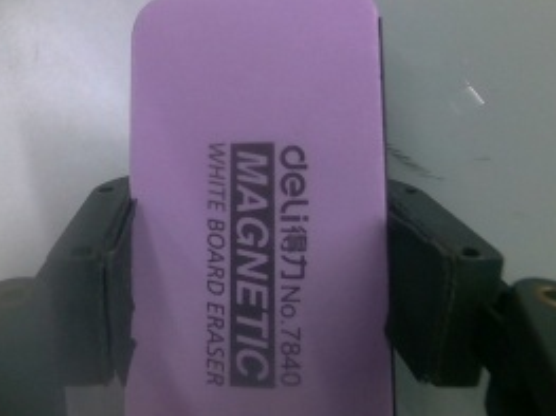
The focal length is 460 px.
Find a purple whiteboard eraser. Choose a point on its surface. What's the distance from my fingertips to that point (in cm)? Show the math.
Where the fingertips would meet: at (247, 210), depth ≈ 11.2 cm
Purple whiteboard eraser: at (263, 360), depth ≈ 7.3 cm
Ahead = object depth - fingertip depth = 7.3 - 11.2 = -3.9 cm
Right of the fingertips ≈ -0.1 cm
Down from the fingertips ≈ 2.2 cm
Total distance = sqrt(ahead^2 + right^2 + down^2) = sqrt((-3.9)^2 + (-0.1)^2 + 2.2^2) = 4.5 cm
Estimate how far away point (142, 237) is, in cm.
8.0
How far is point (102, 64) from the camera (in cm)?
17.3
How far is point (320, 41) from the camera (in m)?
0.078
